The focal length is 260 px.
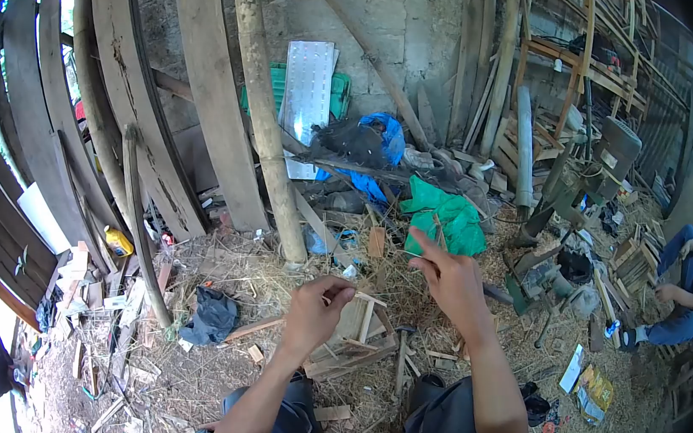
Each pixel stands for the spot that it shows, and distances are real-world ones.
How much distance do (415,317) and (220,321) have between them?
2.235 ft

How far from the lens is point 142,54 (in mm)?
582

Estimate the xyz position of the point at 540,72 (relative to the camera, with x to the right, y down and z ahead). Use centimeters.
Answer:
(149.6, -111.1, 135.1)

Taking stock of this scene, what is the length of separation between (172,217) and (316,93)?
882 millimetres

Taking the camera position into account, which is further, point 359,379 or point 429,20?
point 429,20

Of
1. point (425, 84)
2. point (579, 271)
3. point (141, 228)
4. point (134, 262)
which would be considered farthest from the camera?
point (425, 84)

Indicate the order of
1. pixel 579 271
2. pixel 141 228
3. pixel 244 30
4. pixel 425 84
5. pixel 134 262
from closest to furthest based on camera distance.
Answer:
pixel 244 30 < pixel 141 228 < pixel 579 271 < pixel 134 262 < pixel 425 84

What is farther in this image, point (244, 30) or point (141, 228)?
point (141, 228)

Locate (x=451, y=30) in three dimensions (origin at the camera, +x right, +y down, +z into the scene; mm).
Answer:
(582, -1024, 1077)

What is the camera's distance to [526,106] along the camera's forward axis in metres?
1.092

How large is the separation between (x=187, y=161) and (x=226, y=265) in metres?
0.578

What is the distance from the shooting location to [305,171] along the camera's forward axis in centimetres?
118.2

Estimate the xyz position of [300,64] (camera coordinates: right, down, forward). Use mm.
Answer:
(-212, -716, 1061)

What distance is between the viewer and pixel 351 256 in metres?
0.962

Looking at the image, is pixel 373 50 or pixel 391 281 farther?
pixel 373 50

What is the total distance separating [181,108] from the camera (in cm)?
108.2

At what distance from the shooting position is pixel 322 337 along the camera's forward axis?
0.296 metres

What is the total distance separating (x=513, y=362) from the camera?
0.701 m

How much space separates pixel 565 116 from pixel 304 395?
1.658 meters

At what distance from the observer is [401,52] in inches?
45.98

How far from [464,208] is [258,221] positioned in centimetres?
86.9

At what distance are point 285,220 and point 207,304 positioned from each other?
1.419 feet

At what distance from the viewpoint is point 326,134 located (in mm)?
1027
